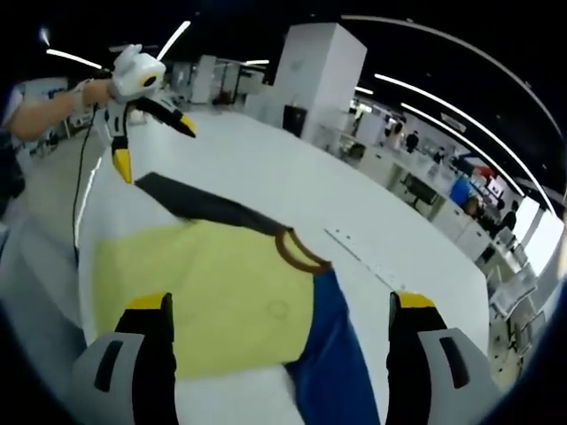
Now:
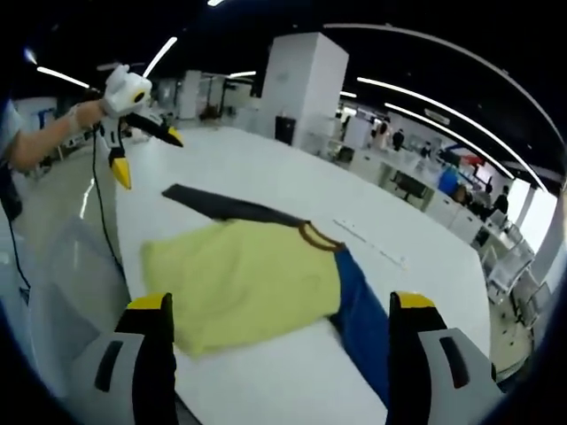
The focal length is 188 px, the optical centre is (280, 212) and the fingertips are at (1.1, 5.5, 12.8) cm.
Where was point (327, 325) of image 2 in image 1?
[281, 374]
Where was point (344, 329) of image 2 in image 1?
[301, 382]
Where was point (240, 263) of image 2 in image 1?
[191, 276]
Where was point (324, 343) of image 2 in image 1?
[272, 395]
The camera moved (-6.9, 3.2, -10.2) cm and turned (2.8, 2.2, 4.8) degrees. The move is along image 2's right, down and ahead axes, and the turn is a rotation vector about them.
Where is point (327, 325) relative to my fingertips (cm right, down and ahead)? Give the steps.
Same point in image 1: (281, 374)
Lens distortion: too large to triangulate
Depth ≈ 27.7 cm
Right of the camera ≈ 8.2 cm
Down from the camera ≈ 19.6 cm
Offset = (right, down, depth) - fingertips = (8.2, 19.6, 27.7) - (1.1, 5.5, 12.8) = (7.1, 14.1, 14.9) cm
Between the fingers? no
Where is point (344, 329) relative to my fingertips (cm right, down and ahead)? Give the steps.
Same point in image 1: (301, 382)
Lens distortion: too large to triangulate
Depth ≈ 26.1 cm
Right of the camera ≈ 10.9 cm
Down from the camera ≈ 19.9 cm
Offset = (right, down, depth) - fingertips = (10.9, 19.9, 26.1) - (1.1, 5.5, 12.8) = (9.8, 14.4, 13.3) cm
Between the fingers? no
